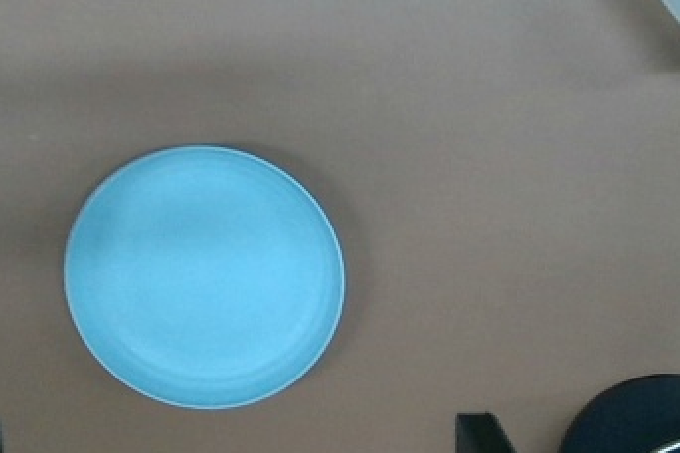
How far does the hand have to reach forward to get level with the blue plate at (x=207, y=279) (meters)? 0.397 m.
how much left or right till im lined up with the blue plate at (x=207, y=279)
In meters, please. Left: 0.041 m.
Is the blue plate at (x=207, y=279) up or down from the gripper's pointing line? Down.
